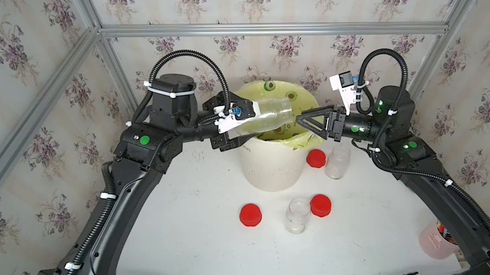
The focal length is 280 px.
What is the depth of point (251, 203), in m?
0.94
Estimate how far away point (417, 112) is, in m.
1.21
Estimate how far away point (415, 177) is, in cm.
50.6
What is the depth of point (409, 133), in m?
0.58
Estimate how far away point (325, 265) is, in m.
0.83
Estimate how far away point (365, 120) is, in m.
0.60
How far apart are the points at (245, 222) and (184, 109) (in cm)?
52.9
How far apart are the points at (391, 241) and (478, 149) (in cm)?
39.8
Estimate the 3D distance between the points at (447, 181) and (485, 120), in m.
0.55
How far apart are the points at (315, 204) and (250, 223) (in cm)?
22.3
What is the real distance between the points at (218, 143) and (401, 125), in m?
0.36
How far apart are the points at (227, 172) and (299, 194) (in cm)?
27.2
